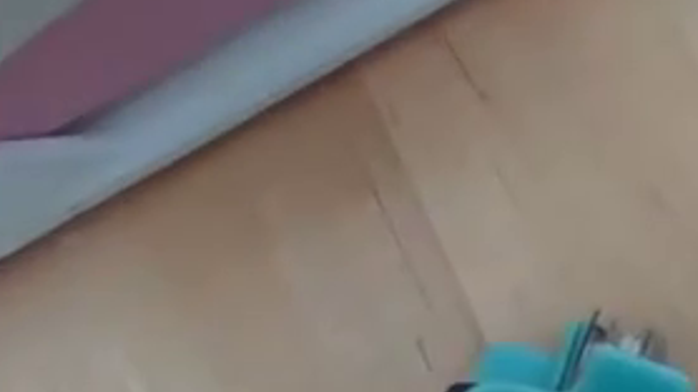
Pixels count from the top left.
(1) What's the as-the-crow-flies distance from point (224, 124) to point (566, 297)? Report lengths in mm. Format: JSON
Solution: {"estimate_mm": 60}
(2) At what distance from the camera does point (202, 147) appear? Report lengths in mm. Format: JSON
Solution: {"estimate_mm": 142}
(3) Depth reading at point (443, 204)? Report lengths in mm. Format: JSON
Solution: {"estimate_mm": 132}
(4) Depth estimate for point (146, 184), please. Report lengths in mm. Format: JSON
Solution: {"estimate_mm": 143}
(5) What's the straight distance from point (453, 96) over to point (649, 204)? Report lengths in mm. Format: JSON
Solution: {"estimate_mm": 36}
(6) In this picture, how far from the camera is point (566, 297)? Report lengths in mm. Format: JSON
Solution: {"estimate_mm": 125}
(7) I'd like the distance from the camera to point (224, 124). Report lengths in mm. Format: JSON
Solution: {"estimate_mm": 133}
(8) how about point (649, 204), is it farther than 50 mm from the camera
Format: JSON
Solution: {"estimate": true}
